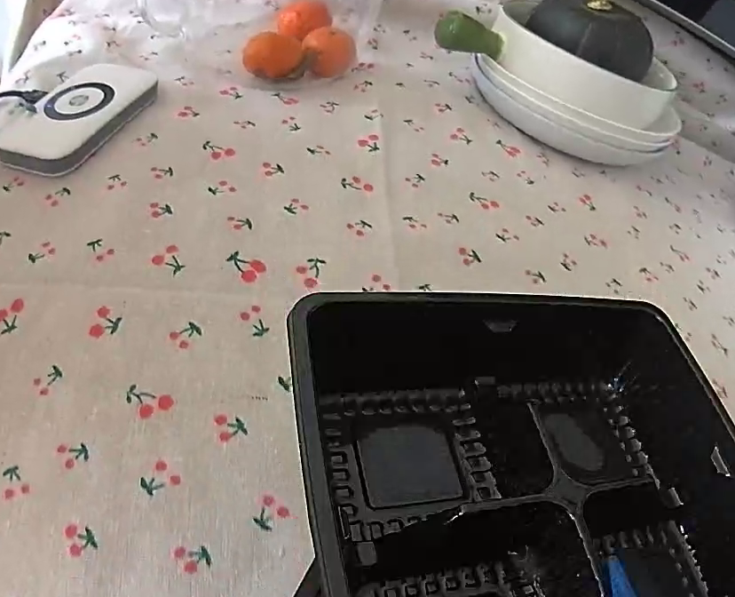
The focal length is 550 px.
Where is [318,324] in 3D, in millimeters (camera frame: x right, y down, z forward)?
(-12, 6, 128)

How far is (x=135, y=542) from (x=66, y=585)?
0.029 m

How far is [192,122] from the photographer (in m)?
0.292

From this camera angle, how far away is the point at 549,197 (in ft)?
1.104

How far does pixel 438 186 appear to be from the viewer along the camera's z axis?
0.307 meters

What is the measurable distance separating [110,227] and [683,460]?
244mm

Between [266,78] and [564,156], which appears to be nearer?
[266,78]

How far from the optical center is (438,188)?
305 millimetres

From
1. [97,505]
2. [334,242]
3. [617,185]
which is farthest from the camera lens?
[617,185]

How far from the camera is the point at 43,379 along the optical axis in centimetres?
17.8

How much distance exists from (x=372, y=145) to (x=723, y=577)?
281mm

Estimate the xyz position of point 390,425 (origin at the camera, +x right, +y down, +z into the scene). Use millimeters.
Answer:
(6, 32, 137)

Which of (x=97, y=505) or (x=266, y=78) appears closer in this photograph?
(x=97, y=505)

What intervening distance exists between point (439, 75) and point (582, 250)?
19.1 centimetres

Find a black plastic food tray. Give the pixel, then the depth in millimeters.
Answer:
(542,445), 122 millimeters

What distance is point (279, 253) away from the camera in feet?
0.796

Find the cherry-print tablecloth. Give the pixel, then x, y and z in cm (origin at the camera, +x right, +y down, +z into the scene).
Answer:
[143,321], at (-8.9, 0.5, 20.4)

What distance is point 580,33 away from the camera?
13.44 inches

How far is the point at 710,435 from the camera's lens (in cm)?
12.7
